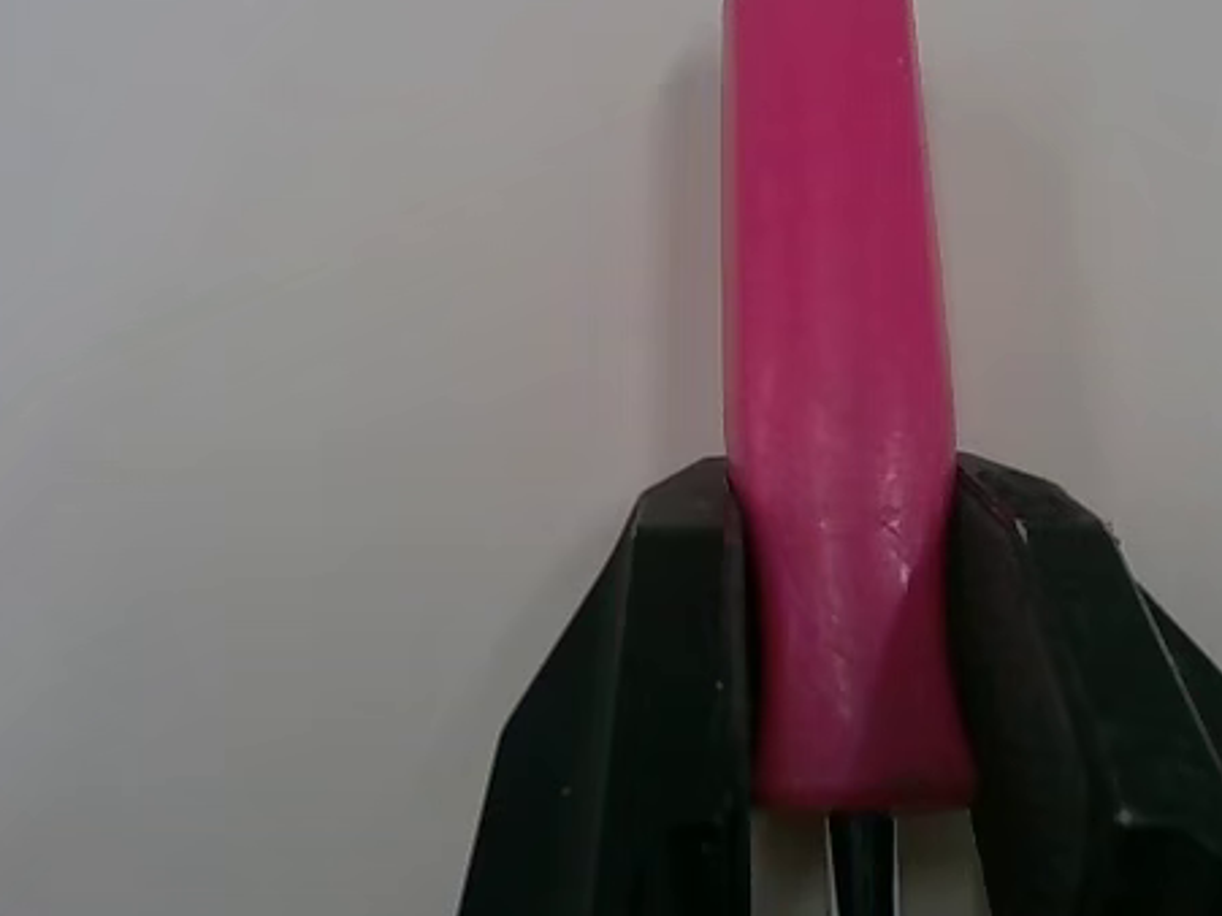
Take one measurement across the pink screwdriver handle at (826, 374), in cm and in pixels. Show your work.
Real size ~ 1.9 cm
Edges: (726, 380), (945, 368)
Apparent size = sqrt((945 - 726)**2 + (380 - 368)**2) = 219 px
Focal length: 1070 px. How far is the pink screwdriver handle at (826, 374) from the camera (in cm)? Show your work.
Depth = focal length * real size / apparent size = 1070 * 1.9 / 219 = 9.3 cm
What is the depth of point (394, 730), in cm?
9.3
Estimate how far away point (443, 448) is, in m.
0.106
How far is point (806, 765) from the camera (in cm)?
7.7
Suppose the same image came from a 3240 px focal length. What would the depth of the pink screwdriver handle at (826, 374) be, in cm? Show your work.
Depth = focal length * real size / apparent size = 3240 * 1.9 / 219 = 28.1 cm
